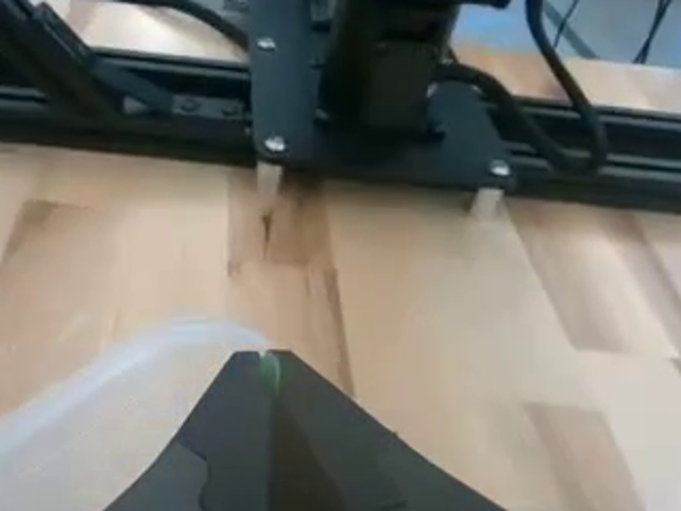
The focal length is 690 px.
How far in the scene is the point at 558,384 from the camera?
0.280 m

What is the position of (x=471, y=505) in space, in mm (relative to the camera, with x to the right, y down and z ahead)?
(11, 22, 65)

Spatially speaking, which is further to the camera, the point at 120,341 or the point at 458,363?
the point at 458,363

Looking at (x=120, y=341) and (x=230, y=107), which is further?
(x=230, y=107)

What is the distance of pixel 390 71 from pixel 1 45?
0.178 m

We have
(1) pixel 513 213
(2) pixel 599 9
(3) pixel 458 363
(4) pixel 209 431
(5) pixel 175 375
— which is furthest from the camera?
(2) pixel 599 9

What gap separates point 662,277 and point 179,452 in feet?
1.053

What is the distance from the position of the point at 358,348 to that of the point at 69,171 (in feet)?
0.524

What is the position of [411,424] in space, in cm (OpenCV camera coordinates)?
(2.3, 5.8, 24.7)

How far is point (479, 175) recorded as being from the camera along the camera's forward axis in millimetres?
339

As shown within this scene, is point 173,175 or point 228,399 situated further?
point 173,175

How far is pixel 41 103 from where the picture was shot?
1.042ft

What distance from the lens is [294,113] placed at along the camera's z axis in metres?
0.336

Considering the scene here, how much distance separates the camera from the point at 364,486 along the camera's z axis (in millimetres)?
66

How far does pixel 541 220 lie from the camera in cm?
36.3

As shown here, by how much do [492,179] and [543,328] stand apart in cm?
7.6

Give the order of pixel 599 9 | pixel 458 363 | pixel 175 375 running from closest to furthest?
1. pixel 175 375
2. pixel 458 363
3. pixel 599 9

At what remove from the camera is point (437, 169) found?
33.6cm

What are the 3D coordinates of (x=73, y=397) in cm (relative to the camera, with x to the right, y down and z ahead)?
(-9.0, 4.8, 22.1)

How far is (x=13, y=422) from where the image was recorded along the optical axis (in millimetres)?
207

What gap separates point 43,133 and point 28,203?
1.93 inches

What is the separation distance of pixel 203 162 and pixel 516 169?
156 millimetres

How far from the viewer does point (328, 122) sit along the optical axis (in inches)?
13.27
